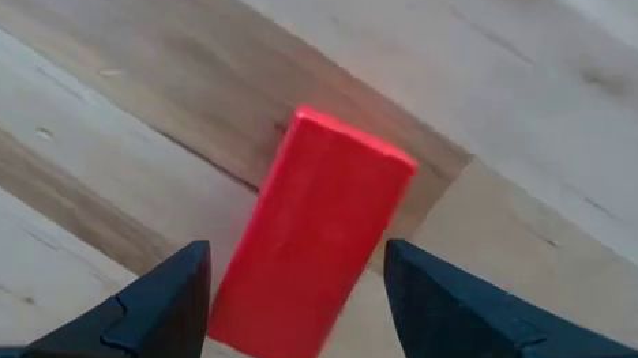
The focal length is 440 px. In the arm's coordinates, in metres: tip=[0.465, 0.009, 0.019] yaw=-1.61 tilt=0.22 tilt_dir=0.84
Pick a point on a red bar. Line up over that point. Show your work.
Red bar: at (314, 236)
Where the gripper would land: (303, 257)
Error right in the image ≈ 0.003 m
Error up in the image ≈ 0.007 m
Image right, in the arm's axes = (cos(yaw), sin(yaw)) = (cos(-1.61), sin(-1.61)) = (-0.039, -0.999)
Image up, in the arm's axes = (-sin(yaw), cos(yaw)) = (0.999, -0.039)
Move = error right · image right + error up · image up = 0.003 · (-0.039, -0.999) + 0.007 · (0.999, -0.039) = (0.007, -0.003) m
Target = tip + move = (0.465, 0.009) + (0.007, -0.003) = (0.472, 0.006) m
Distance to move = √(0.007² + (-0.003)²) = 0.008 m
Lined up before moving (within 0.02 m)? 0.008 < 0.02, so yes
